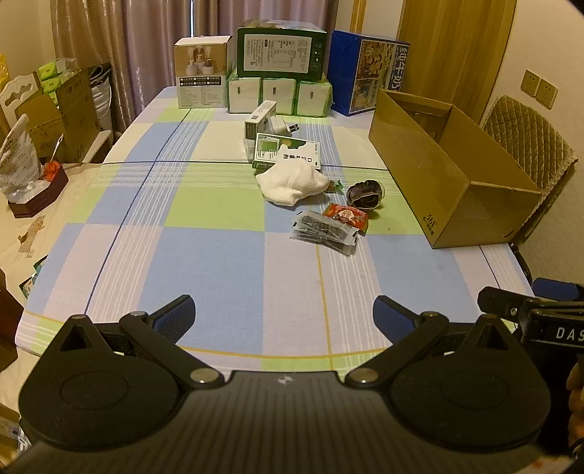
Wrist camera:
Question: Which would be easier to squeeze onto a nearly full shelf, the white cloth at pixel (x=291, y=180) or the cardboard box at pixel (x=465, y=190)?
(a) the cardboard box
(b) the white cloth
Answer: b

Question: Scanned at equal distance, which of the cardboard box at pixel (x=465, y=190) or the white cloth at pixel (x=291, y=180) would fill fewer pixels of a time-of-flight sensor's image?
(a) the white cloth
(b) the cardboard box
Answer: a

